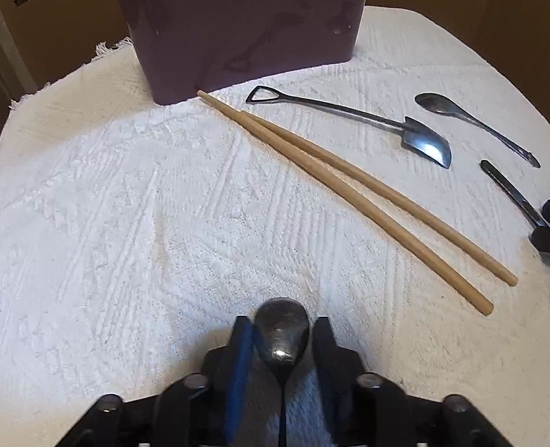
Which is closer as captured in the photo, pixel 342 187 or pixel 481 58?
pixel 342 187

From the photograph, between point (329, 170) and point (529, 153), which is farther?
point (529, 153)

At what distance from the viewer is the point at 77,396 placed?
0.103 meters

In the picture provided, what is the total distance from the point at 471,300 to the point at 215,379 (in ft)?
0.437

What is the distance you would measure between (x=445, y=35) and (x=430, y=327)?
400mm

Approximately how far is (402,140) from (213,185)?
0.419 ft

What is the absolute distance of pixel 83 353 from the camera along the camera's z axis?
115 millimetres

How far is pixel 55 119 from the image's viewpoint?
0.205m

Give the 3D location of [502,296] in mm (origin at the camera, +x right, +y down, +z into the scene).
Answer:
(131, 39, 129)

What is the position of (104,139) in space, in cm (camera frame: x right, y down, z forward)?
(-12.4, -6.4, 18.5)

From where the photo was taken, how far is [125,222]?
0.495 ft

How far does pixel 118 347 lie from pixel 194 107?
0.163 meters

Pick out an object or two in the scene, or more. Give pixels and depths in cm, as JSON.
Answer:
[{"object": "purple caddy", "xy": [247, 14], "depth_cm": 16.2}, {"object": "small metal spoon", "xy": [282, 344], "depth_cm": 10.9}, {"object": "white-clothed table", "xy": [94, 212], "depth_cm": 15.5}]

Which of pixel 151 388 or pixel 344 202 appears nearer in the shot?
pixel 151 388

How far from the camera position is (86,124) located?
19.6 centimetres

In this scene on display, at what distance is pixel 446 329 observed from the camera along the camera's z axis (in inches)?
4.79

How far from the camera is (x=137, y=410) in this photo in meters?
0.061

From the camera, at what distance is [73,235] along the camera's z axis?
0.483 ft
